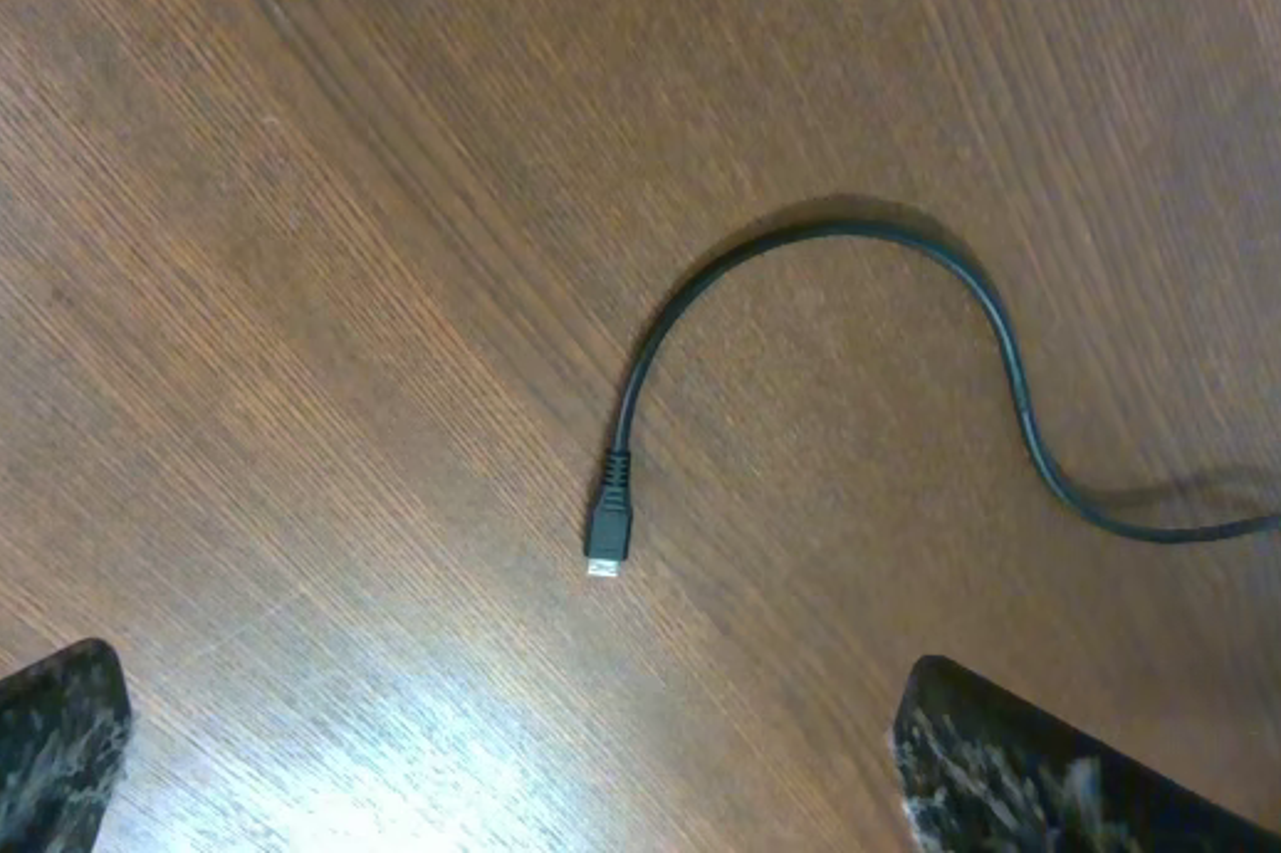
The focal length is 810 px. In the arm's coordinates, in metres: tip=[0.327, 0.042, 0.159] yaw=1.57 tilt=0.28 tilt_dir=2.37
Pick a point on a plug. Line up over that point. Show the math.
Plug: pixel (612, 505)
Going straight down, the gripper lands at: (423, 382)
Error right in the image ≈ 0.063 m
Error up in the image ≈ -0.045 m
Image right, in the arm's axes = (cos(yaw), sin(yaw)) = (cos(1.57), sin(1.57)) = (0.001, 1.000)
Image up, in the arm's axes = (-sin(yaw), cos(yaw)) = (-1.000, 0.001)
Move = error right * image right + error up * image up = 0.063 * (0.001, 1.000) + (-0.045) * (-1.000, 0.001) = (0.045, 0.063) m
Target = tip + move = (0.327, 0.042) + (0.045, 0.063) = (0.372, 0.105) m
Length of the move = sqrt(0.045^2 + 0.063^2) = 0.077 m
Lined up already (within 0.02 m)? 0.077 >= 0.02, so no
